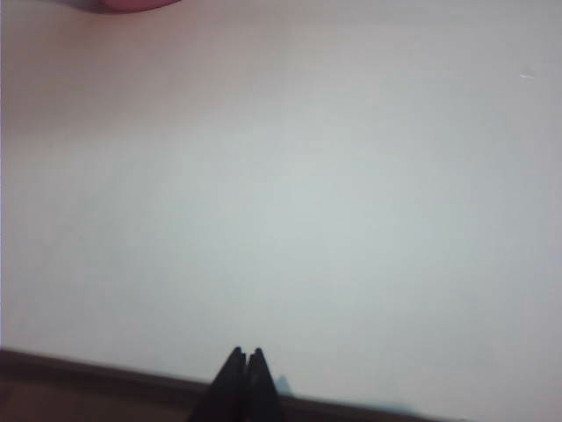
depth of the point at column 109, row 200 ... 20 centimetres.
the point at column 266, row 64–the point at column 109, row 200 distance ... 12 centimetres.
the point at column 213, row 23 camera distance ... 27 centimetres.
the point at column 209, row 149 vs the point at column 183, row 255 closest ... The point at column 183, row 255.
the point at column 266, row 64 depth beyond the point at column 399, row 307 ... 9 centimetres.
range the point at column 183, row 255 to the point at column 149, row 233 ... 2 centimetres.
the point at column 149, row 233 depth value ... 18 centimetres.
